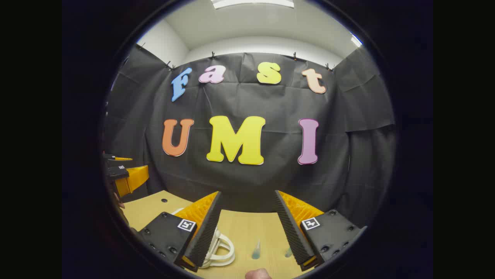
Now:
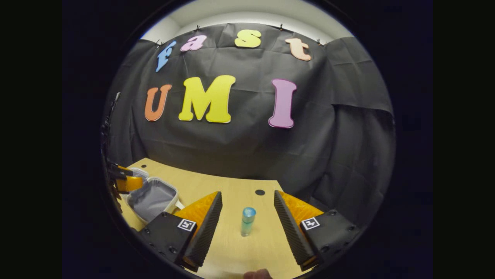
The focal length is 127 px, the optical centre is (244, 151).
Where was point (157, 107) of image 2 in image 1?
[179, 142]
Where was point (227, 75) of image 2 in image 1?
[257, 117]
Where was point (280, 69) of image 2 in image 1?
[303, 107]
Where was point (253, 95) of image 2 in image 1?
[283, 137]
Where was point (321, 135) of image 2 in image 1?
[341, 165]
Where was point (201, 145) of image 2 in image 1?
[233, 186]
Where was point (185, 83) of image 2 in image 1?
[211, 121]
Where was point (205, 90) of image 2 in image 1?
[236, 131]
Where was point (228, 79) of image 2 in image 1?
[258, 121]
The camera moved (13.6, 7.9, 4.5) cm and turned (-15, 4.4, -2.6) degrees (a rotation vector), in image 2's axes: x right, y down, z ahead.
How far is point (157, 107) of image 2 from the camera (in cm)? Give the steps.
Same point in image 1: (179, 142)
Lens distortion: too large to triangulate
Depth ≈ 77.0 cm
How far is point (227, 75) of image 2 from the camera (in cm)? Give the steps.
Same point in image 1: (257, 117)
Lens distortion: too large to triangulate
Depth ≈ 67.7 cm
